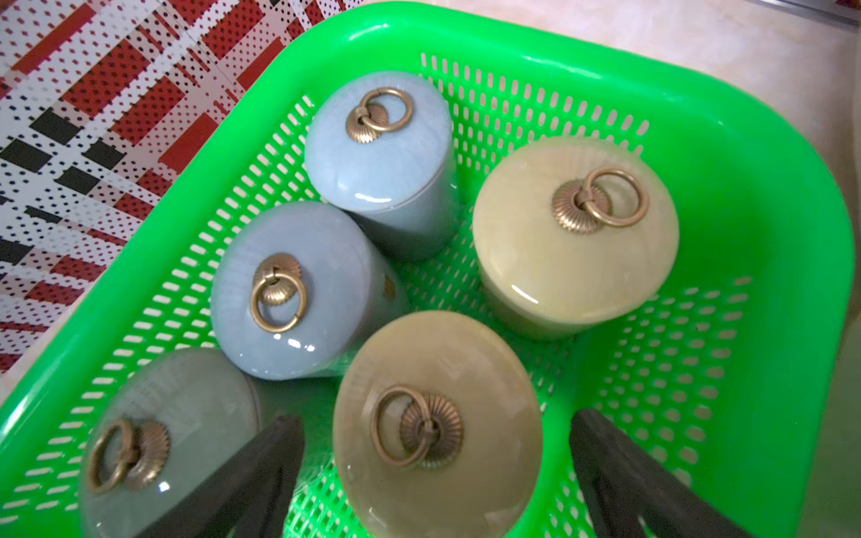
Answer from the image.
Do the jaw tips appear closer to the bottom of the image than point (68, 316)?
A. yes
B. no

A

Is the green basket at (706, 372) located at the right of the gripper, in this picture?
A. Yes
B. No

A

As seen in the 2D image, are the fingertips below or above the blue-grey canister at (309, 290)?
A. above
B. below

B

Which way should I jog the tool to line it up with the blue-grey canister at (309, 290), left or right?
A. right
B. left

B

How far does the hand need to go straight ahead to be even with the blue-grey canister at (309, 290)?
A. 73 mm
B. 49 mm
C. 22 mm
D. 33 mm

B

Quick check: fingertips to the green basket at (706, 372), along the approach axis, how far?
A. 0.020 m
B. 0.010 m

A

